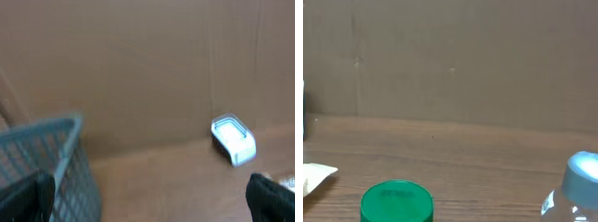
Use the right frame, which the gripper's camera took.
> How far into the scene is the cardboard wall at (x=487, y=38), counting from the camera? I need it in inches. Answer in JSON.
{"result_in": 22.6}
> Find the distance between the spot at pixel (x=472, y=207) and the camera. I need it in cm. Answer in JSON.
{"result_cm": 38.9}
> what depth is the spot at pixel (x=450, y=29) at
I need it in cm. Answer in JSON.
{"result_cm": 56.6}
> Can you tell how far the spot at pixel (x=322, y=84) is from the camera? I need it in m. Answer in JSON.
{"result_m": 0.602}
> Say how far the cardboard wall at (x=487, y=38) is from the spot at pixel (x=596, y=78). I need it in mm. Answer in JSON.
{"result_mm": 221}
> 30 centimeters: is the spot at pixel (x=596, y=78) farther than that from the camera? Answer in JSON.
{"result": true}
